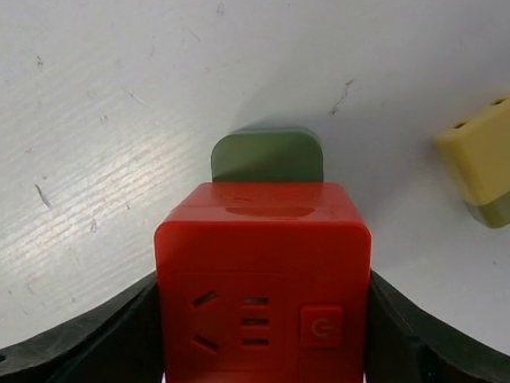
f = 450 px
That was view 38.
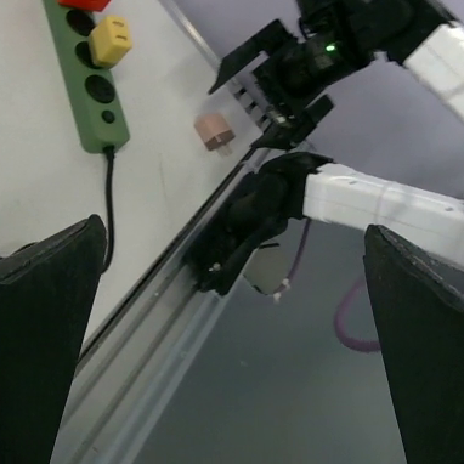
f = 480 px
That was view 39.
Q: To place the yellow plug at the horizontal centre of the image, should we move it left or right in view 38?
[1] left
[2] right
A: 1
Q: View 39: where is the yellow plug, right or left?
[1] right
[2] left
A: 2
